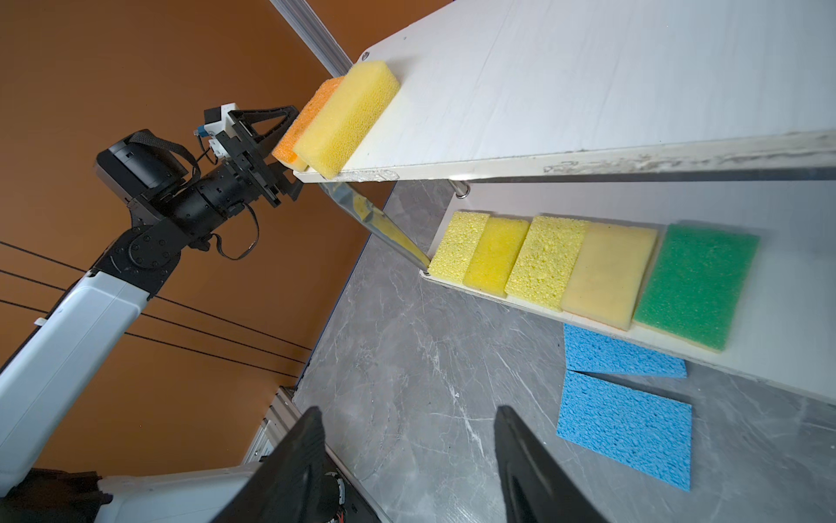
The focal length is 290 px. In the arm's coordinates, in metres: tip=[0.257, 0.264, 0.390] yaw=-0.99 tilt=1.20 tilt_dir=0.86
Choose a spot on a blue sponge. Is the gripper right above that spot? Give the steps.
Blue sponge: pixel (634, 426)
Spot straight below the gripper: (596, 467)
Gap right in the image ≈ 0.052 m
Gap up in the image ≈ 0.033 m
Image right, in the arm's axes = (cos(yaw), sin(yaw)) = (cos(-0.99), sin(-0.99)) = (0.549, -0.836)
Image up, in the arm's axes = (-sin(yaw), cos(yaw)) = (0.836, 0.549)
Move = gap right × image right + gap up × image up = 0.052 × (0.549, -0.836) + 0.033 × (0.836, 0.549) = (0.056, -0.025) m
New position = tip + move = (0.257, 0.264) + (0.056, -0.025) = (0.313, 0.239) m
Distance to move = √(0.056² + (-0.025)²) = 0.061 m
Lined up (within 0.02 m)? 0.061 ≥ 0.02, so no
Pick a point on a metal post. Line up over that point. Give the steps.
Metal post: pixel (355, 204)
Spot straight below the gripper: (596, 467)
Gap right in the image ≈ -0.160 m
Gap up in the image ≈ 0.278 m
Image right, in the arm's axes = (cos(yaw), sin(yaw)) = (cos(-0.99), sin(-0.99)) = (0.549, -0.836)
Image up, in the arm's axes = (-sin(yaw), cos(yaw)) = (0.836, 0.549)
Move = gap right × image right + gap up × image up = -0.160 × (0.549, -0.836) + 0.278 × (0.836, 0.549) = (0.145, 0.286) m
New position = tip + move = (0.257, 0.264) + (0.145, 0.286) = (0.402, 0.550) m
Distance to move = √(0.145² + 0.286²) = 0.321 m
Lined up before moving (within 0.02 m)? 0.321 ≥ 0.02, so no
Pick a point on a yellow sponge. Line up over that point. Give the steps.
Yellow sponge: pixel (326, 146)
Spot straight below the gripper: (596, 467)
Gap right in the image ≈ -0.088 m
Gap up in the image ≈ 0.219 m
Image right, in the arm's axes = (cos(yaw), sin(yaw)) = (cos(-0.99), sin(-0.99)) = (0.549, -0.836)
Image up, in the arm's axes = (-sin(yaw), cos(yaw)) = (0.836, 0.549)
Move = gap right × image right + gap up × image up = -0.088 × (0.549, -0.836) + 0.219 × (0.836, 0.549) = (0.135, 0.194) m
New position = tip + move = (0.257, 0.264) + (0.135, 0.194) = (0.392, 0.458) m
Distance to move = √(0.135² + 0.194²) = 0.236 m
Lined up before moving (within 0.02 m)? 0.236 ≥ 0.02, so no
